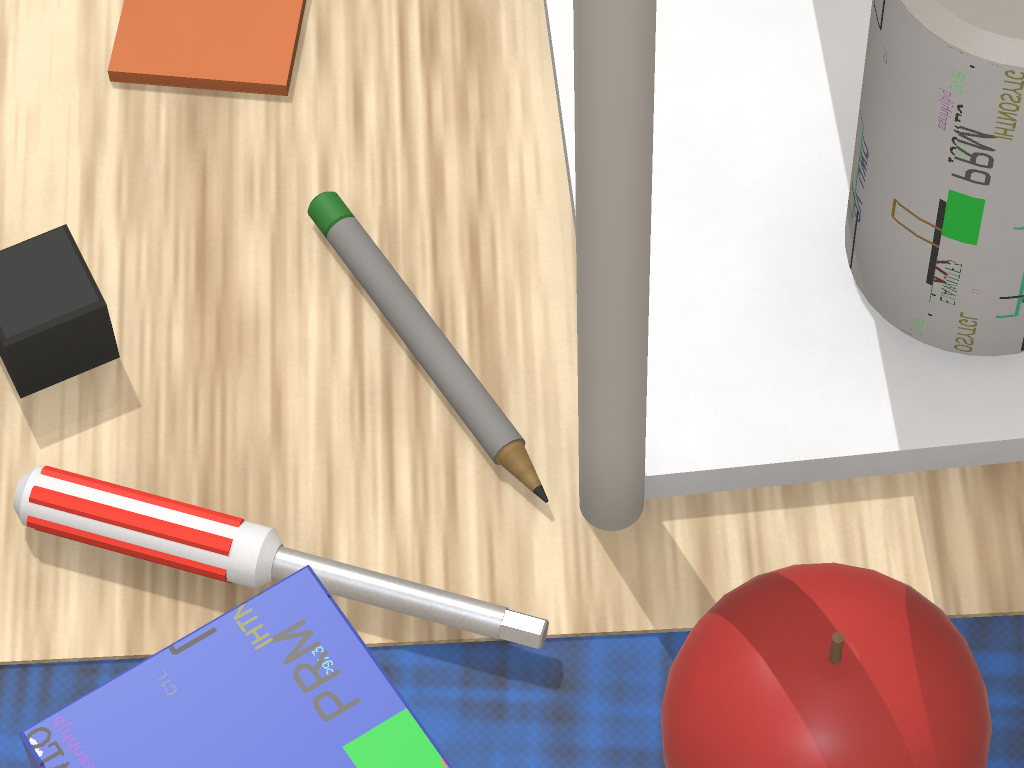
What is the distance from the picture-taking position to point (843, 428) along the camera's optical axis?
73.5cm

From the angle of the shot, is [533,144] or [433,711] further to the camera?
[533,144]

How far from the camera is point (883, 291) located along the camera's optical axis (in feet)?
2.420

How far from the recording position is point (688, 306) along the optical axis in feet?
2.474

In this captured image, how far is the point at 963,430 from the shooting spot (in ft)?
2.408

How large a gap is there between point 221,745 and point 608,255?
5.24 inches

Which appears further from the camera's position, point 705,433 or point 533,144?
point 533,144

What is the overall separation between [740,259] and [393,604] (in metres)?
0.126

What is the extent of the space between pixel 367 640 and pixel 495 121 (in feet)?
0.501

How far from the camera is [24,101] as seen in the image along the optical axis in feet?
2.643

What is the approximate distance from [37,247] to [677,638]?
18.3 cm

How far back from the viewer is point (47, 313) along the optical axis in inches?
29.11

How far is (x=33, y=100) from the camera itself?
806 millimetres

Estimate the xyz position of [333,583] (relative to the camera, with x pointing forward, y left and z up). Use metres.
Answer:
(0.717, 0.042, -0.047)

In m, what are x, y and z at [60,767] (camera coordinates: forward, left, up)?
(0.574, 0.084, -0.072)

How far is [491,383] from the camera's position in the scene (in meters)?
0.757

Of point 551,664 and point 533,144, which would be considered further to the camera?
point 533,144
